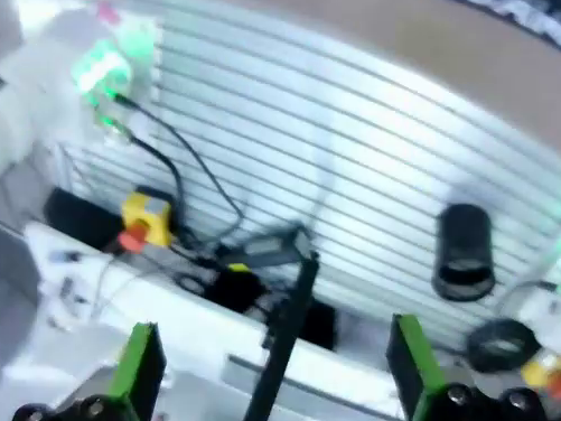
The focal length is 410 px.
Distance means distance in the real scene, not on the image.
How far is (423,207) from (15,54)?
55.2 cm

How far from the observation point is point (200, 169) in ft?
1.974

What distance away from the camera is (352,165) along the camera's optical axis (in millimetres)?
520

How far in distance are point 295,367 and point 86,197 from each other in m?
0.516

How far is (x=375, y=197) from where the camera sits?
54.3 centimetres

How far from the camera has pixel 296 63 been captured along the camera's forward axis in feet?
1.468

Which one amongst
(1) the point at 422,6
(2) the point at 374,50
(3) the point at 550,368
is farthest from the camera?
(3) the point at 550,368

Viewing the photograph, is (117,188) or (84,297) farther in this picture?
(84,297)

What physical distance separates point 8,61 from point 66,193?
1.521ft

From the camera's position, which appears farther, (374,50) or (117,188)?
(117,188)

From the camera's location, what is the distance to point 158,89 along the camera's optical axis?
0.521 metres

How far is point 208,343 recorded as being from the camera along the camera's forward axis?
754 millimetres

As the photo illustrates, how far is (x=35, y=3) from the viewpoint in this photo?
451 mm

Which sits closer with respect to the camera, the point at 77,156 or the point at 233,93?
the point at 233,93

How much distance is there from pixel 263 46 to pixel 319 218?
26.5 cm

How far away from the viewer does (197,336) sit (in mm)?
755

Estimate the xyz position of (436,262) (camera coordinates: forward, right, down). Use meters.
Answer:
(0.479, 0.194, 0.063)

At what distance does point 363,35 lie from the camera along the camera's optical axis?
266 mm

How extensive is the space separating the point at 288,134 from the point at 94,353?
43.5 centimetres

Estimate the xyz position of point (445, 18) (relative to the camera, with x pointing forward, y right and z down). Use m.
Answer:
(0.239, 0.112, -0.129)

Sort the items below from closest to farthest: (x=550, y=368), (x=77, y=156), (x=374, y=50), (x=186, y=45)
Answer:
(x=374, y=50), (x=186, y=45), (x=550, y=368), (x=77, y=156)

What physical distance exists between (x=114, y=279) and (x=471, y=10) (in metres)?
0.688

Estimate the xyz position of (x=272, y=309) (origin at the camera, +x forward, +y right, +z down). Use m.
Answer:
(0.696, -0.013, 0.173)
